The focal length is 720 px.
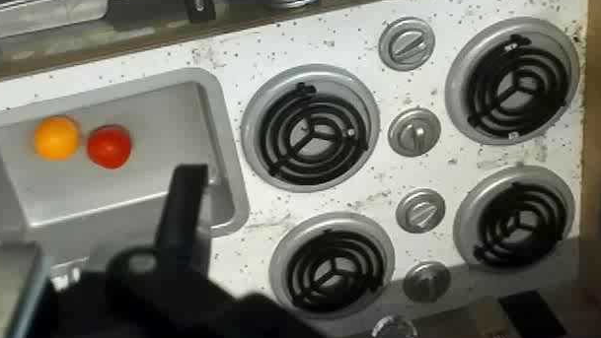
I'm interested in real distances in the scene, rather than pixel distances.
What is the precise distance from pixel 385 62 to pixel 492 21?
10.7 cm

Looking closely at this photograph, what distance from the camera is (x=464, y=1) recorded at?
0.643 m

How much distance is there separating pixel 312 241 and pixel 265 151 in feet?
0.403

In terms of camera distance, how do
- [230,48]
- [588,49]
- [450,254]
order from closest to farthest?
[230,48]
[588,49]
[450,254]

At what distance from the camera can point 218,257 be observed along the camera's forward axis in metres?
0.720

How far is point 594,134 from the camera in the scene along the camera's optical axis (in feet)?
2.353

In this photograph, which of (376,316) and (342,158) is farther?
(376,316)

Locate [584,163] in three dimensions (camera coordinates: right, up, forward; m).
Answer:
(0.292, 0.007, 0.753)

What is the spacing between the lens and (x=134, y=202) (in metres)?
0.751

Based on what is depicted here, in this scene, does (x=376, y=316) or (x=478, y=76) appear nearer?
(x=478, y=76)

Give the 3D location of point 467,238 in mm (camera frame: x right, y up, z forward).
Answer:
(174, -72, 770)

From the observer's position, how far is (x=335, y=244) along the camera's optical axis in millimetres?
739

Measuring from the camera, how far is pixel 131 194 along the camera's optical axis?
74.9 cm

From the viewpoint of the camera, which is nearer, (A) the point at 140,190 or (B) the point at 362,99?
(B) the point at 362,99

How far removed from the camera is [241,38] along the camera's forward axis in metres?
0.620

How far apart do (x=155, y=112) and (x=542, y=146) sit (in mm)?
388

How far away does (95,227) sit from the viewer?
2.436 ft

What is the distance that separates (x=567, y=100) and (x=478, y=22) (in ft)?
0.435

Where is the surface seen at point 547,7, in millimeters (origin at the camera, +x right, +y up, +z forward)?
(228, 150, 663)

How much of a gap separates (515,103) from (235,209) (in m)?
0.286

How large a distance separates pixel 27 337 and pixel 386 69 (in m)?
0.581

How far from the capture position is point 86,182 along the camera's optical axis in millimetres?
731

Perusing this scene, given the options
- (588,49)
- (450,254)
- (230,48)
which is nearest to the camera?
(230,48)
